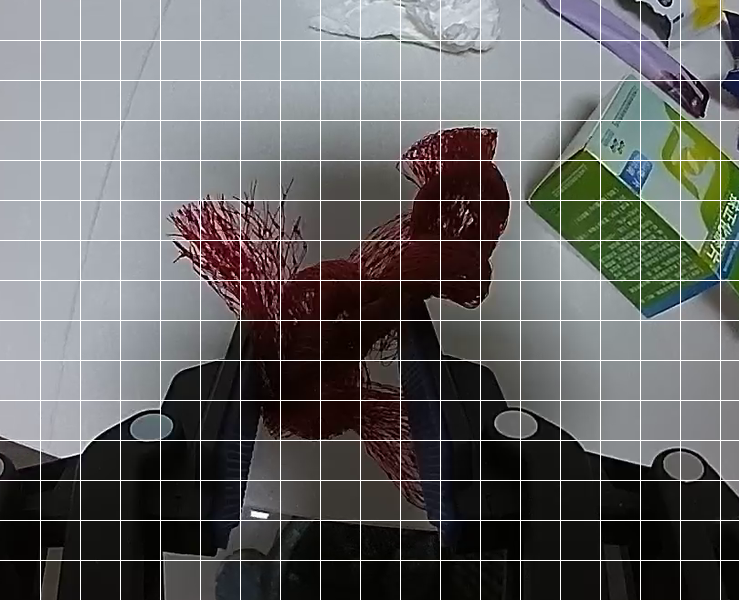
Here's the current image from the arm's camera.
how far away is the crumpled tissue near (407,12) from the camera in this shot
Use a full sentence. The crumpled tissue near (407,12) appears at a camera distance of 21.9 centimeters.
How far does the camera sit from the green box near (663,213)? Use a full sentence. The camera sees the green box near (663,213) at a depth of 17.3 centimeters.
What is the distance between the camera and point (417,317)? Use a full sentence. In this image, the depth of point (417,317) is roughly 11.3 centimeters.
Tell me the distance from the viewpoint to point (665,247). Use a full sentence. The camera depth at point (665,247) is 18.1 centimeters.
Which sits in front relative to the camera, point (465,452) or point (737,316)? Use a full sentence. Weighing point (465,452) against point (737,316) for camera distance, the nearer is point (465,452).
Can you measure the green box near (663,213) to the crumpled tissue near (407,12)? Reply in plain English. Straight-line distance, the green box near (663,213) to the crumpled tissue near (407,12): 13.6 centimeters.
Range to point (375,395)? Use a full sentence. The depth of point (375,395) is 12.6 centimeters.
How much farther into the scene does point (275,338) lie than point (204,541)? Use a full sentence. The camera's distance to point (275,338) is greater than its distance to point (204,541) by 4.3 centimeters.
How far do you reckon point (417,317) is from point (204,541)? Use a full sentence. Point (204,541) lies at a distance from point (417,317) of about 6.1 centimeters.
